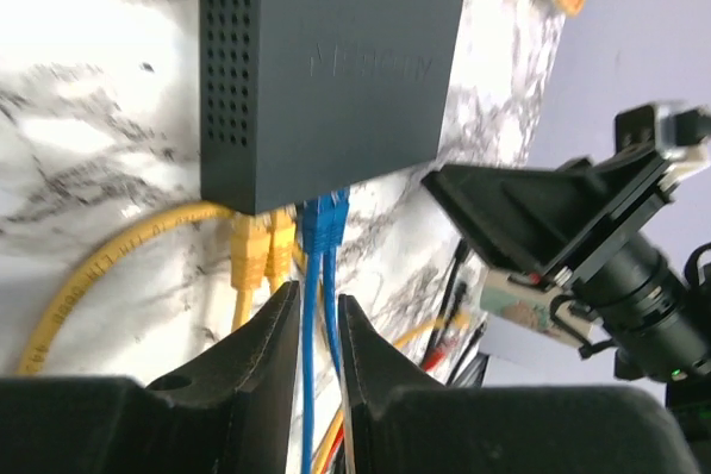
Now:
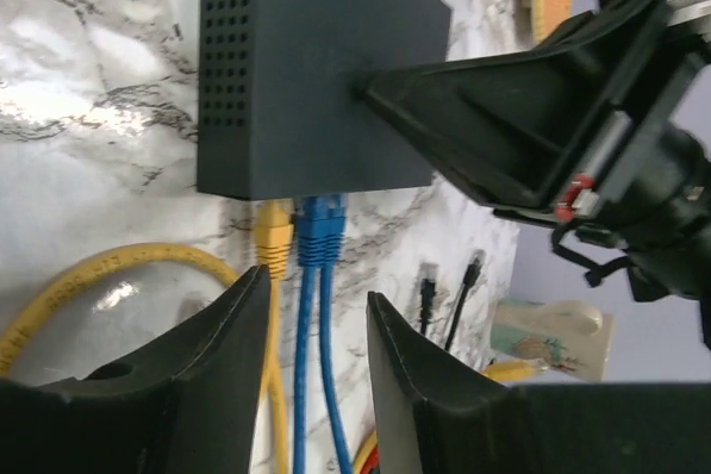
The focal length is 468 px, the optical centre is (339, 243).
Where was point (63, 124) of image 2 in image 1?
[0, 227]
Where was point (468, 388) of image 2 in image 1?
on the gripper
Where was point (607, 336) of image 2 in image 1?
hidden
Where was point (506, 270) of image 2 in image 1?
hidden
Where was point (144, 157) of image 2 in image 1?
[95, 234]
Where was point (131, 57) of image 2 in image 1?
[71, 139]
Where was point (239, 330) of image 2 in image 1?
on the gripper
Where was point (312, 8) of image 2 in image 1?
[274, 62]
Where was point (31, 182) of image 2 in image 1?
out of view
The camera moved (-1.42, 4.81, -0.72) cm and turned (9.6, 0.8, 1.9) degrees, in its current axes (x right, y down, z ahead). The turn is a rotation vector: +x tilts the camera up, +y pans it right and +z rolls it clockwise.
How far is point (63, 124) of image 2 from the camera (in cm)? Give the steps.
Same point in image 1: (0, 227)
Lens distortion: small
With the camera's turn undone = (0, 227) rotated by (-9.6, -0.8, -1.9) degrees = (-13, 318)
Parallax in y = 318 - 124 = 194 px
Pixels from centre = 318 - 243 = 75 px
Depth = (focal length × move down - pixels from centre × move ahead) / parallax = (468 × 4.81 - 75 × (-0.72)) / 194 = (2251.08 - (-54)) / 194 = 2305.08 / 194 = 11.9 cm
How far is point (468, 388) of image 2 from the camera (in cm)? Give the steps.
Same point in image 1: it moves with the camera, so can't triangulate
Depth ≈ 7.4 cm
